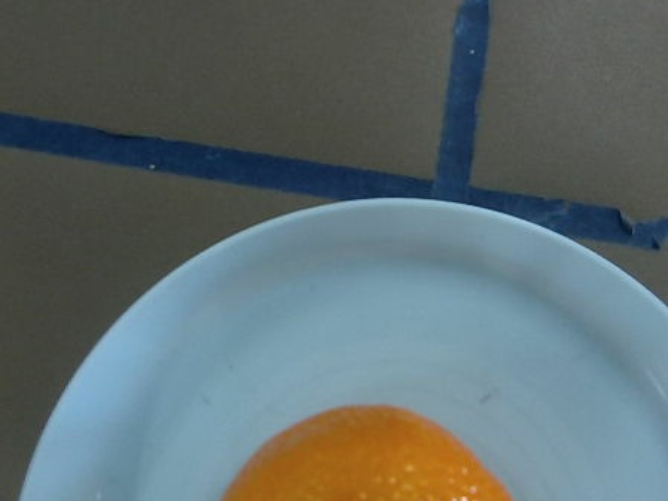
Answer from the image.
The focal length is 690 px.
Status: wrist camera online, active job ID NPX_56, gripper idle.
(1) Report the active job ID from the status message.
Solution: The active job ID is NPX_56.
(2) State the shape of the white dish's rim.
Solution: Round and curved
(3) Tell me if pixel <183, 403> is nearer to the camera than 10 centimetres.
Solution: Nope
(4) From the camera, how far is pixel <566, 428> (centimeters)?
Solution: Maybe 18.3 centimetres.
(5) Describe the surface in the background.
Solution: It is a plain brown surface with strips of blue tape stuck across it.
(6) Tell me the distance from the viewpoint to pixel <627, 283>. Answer in centimeters.
Solution: Approximately 17.0 centimetres.
(7) Which is closer to where the photo was taken from, the orange at <371, 498> or the plate at <453, 298>?
Solution: I'd say the orange.
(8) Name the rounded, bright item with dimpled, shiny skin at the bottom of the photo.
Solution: An orange
